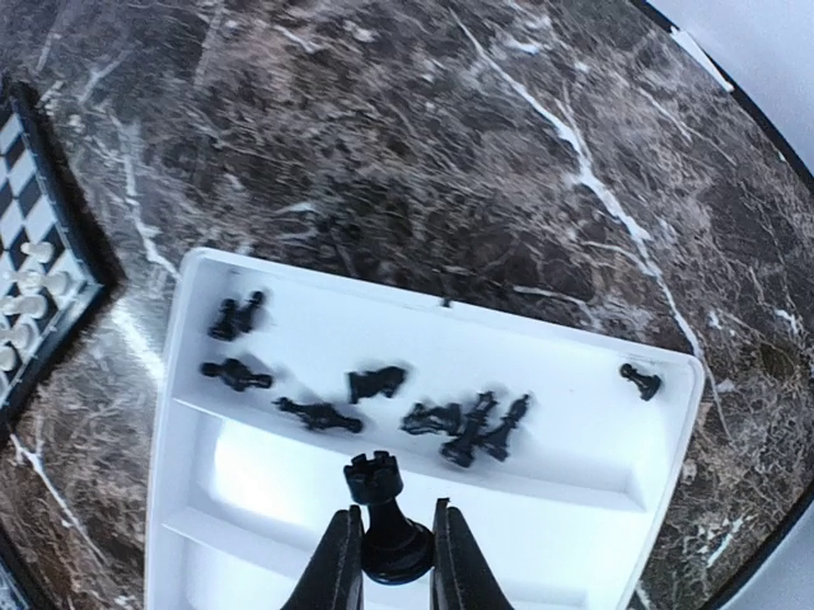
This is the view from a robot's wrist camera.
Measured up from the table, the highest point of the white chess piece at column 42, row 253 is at 23mm.
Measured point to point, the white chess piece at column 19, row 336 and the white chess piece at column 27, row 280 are 43mm apart.
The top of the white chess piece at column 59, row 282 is 22mm above the table.
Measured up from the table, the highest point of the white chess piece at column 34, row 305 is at 23mm.
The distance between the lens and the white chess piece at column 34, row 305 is 245mm.
